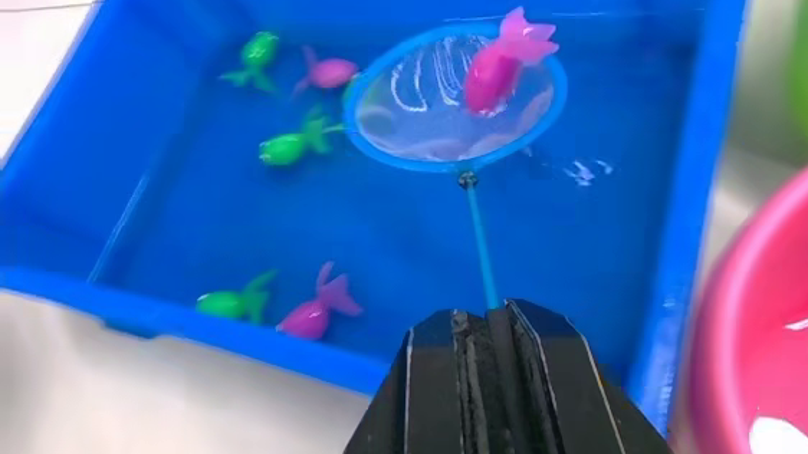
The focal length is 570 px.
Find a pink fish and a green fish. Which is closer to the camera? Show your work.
Pink fish: pixel (522, 43), depth: about 19.6 cm
Green fish: pixel (260, 51), depth: about 30.4 cm
Compare the depths: 19.6 < 30.4
Closer to the camera: pink fish
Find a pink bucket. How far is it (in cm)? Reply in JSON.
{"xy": [807, 362], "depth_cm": 17.8}
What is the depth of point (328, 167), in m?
0.266
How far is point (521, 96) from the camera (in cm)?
19.6
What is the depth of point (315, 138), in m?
0.276
